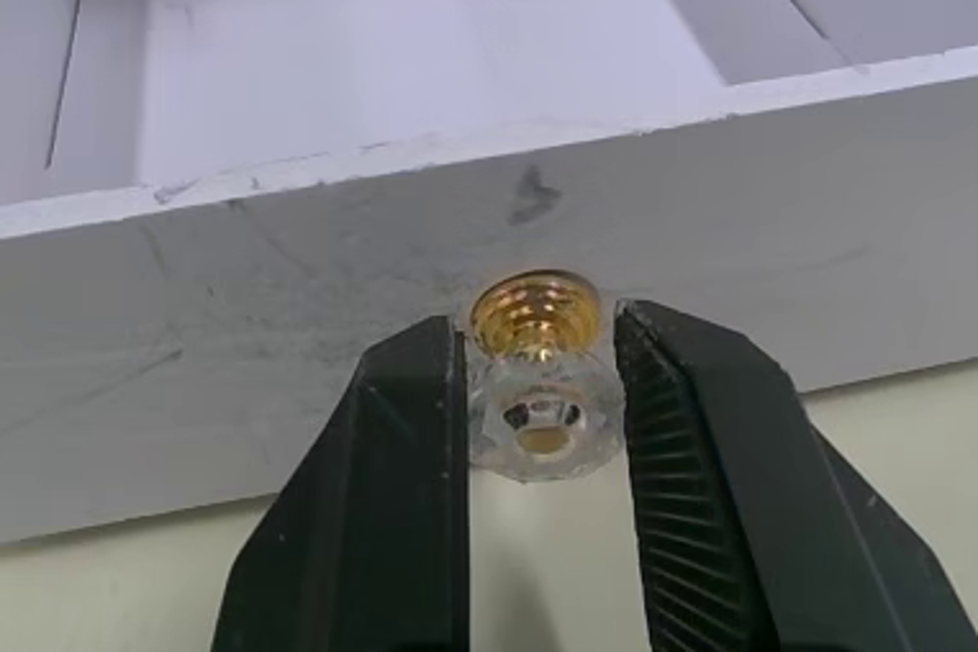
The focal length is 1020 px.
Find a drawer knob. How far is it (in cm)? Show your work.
Location: (540, 383)
Edge pixels: (541, 270), (547, 480)
Apparent span = √((547 - 541)² + (480 - 270)²) = 210 px
Real span ≈ 2.2 cm
Distance = focal length × real span / apparent span = 1020 × 2.2 / 210 = 10.7 cm
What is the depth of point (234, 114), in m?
0.17
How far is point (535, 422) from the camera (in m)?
0.10
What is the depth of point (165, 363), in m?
0.10
